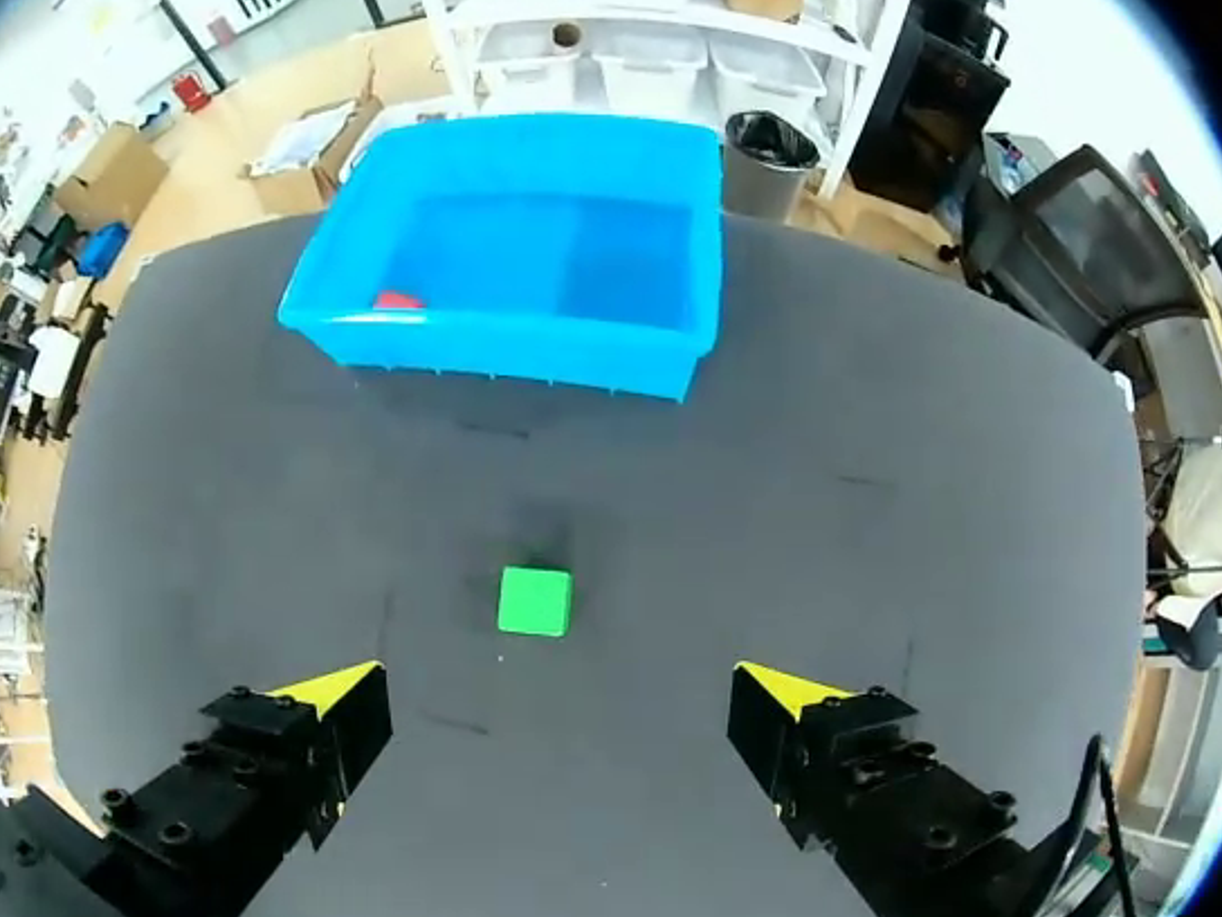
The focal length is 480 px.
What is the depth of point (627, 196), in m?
0.275
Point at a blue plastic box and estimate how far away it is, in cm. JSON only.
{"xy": [544, 248], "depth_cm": 27.4}
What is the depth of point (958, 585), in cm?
21.5
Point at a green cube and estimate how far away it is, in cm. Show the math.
Position in the image: (533, 607)
Edge pixels: (499, 598), (568, 605)
Apparent size = sqrt((568 - 499)^2 + (605 - 598)^2) = 69 px
Physical size ≈ 3.1 cm
Depth = focal length * physical size / apparent size = 480 * 3.1 / 69 = 21.6 cm
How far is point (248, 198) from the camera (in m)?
1.242
